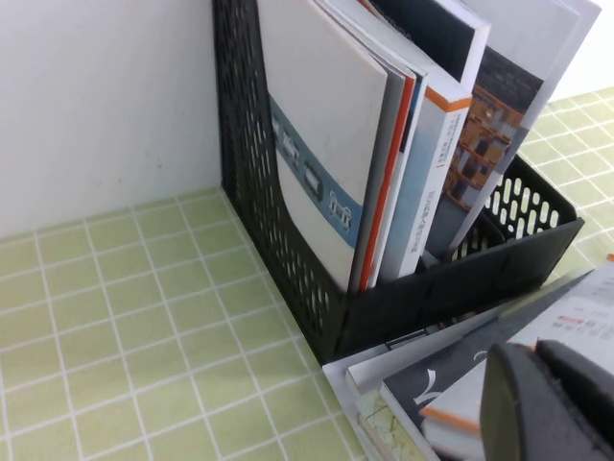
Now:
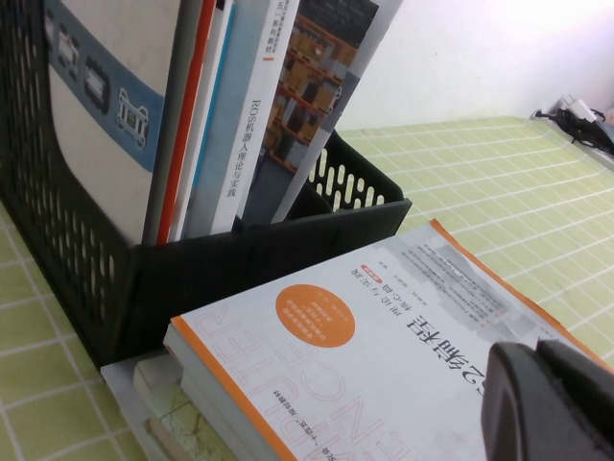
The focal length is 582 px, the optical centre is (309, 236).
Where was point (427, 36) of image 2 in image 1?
out of view
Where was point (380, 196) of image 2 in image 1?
[554, 211]
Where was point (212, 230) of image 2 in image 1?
[399, 275]
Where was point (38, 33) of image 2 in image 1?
[267, 125]
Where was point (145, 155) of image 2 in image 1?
[349, 237]
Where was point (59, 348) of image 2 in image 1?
[291, 346]
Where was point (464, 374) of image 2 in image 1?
out of view
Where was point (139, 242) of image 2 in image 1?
[346, 289]
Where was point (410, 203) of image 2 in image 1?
[582, 222]
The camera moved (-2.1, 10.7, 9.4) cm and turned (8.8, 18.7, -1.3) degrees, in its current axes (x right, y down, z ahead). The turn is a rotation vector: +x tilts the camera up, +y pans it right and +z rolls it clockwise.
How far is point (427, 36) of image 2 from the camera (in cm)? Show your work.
Match in image 1: out of view, so can't triangulate
Depth ≈ 78.1 cm
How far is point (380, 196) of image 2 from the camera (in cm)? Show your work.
Match in image 1: (554, 211)
Lens distortion: small
Corrected for the turn = (554, 211) rotated by (-8.8, -18.7, 1.3) degrees = (351, 303)
Shift in y = 303 − 196 = 107 px
Pixels from centre = 303 − 236 = 67 px
Depth = (focal length × move down − pixels from centre × move ahead) ÷ shift = (582 × 10.7 − 67 × 9.4) ÷ 107 = (6227.4 − 629.8) ÷ 107 = 5597.6 ÷ 107 = 52.3 cm
